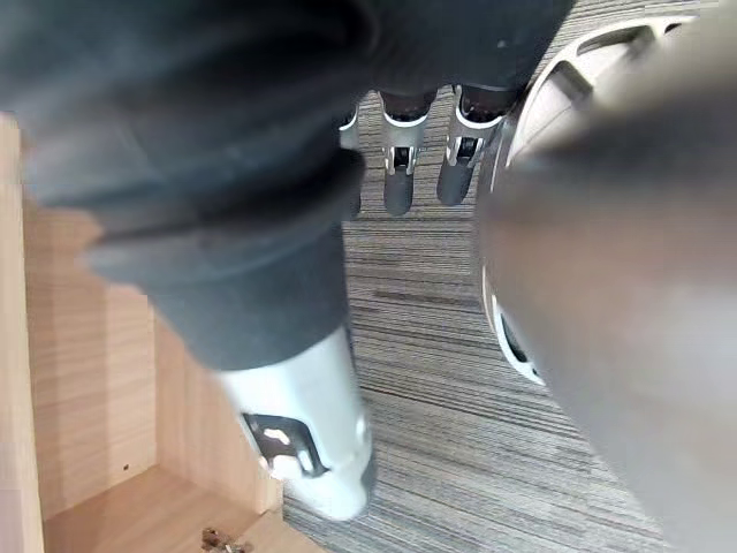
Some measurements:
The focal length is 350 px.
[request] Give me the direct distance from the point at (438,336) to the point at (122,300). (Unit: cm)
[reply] 70.0
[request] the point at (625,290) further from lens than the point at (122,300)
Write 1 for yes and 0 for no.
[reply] 0
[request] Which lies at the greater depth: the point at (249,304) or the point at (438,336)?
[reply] point at (438,336)
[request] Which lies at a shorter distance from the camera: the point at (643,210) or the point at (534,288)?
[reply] point at (643,210)
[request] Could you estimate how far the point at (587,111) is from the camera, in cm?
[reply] 9.9
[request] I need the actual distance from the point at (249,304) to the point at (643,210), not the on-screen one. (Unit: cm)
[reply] 8.1
